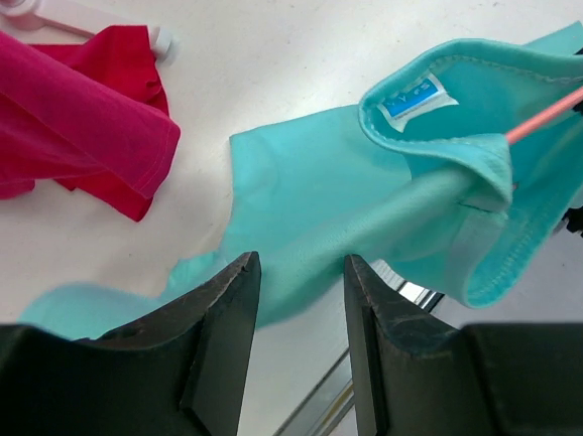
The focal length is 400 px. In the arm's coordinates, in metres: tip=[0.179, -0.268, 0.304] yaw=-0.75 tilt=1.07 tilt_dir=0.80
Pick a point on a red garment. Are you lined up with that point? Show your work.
Red garment: pixel (73, 130)
Going straight down, the gripper lands at: (301, 261)
Error right in the picture ≈ -0.136 m
Error up in the picture ≈ 0.082 m
Picture right, in the arm's axes = (cos(yaw), sin(yaw)) = (cos(-0.75), sin(-0.75)) = (0.732, -0.682)
Picture up, in the arm's axes = (-sin(yaw), cos(yaw)) = (0.682, 0.732)
Move = error right × picture right + error up × picture up = -0.136 × (0.732, -0.682) + 0.082 × (0.682, 0.732) = (-0.044, 0.153) m
Goal = tip + move = (0.179, -0.268) + (-0.044, 0.153) = (0.135, -0.115) m
Distance to move = √((-0.044)² + 0.153²) = 0.159 m
Lined up (within 0.02 m)? 0.159 ≥ 0.02, so no
